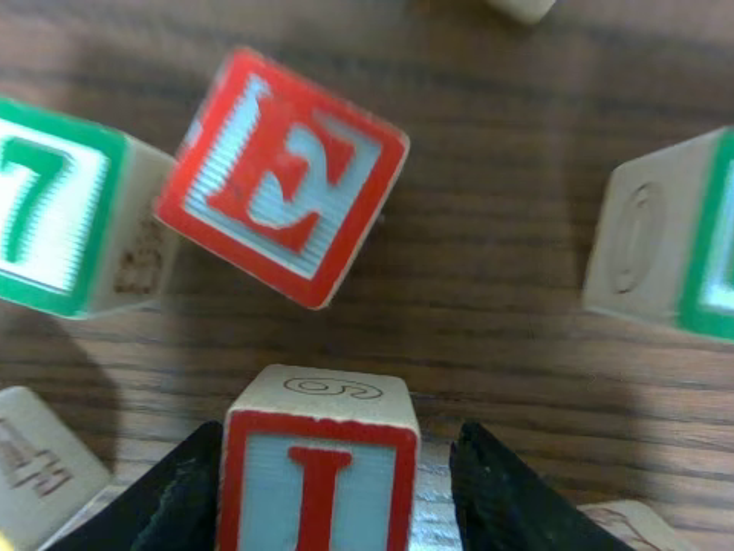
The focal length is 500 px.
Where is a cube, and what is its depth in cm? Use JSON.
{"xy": [279, 185], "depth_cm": 7.3}
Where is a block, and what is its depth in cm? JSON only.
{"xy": [323, 433], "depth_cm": 7.4}
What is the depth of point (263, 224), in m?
0.073
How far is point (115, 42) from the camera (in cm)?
10.5
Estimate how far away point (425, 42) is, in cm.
10.1
